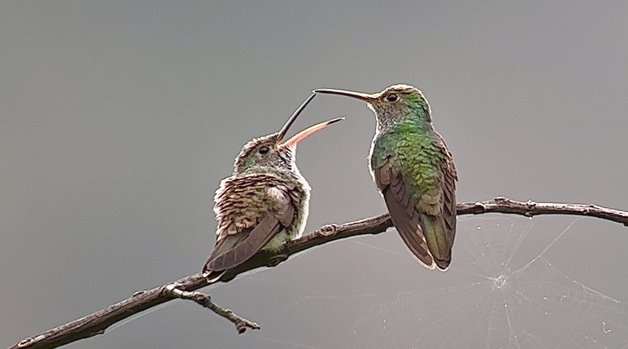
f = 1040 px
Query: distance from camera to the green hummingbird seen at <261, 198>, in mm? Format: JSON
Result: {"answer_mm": 425}
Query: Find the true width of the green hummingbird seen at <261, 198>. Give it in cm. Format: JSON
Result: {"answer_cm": 3.8}
